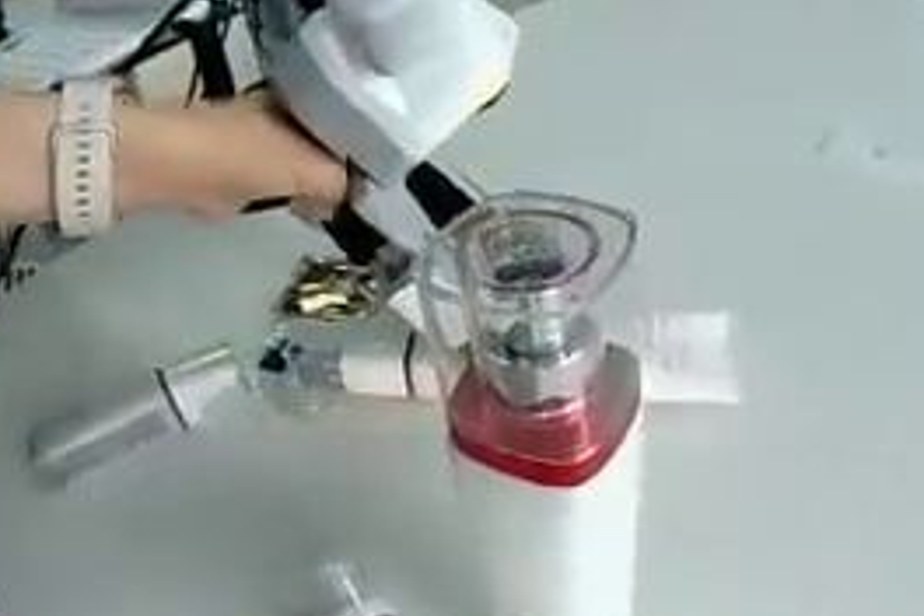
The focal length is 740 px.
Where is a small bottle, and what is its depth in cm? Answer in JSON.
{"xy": [540, 393], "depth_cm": 14.7}
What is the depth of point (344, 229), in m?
0.28
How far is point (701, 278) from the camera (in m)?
0.39
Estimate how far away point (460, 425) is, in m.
0.16
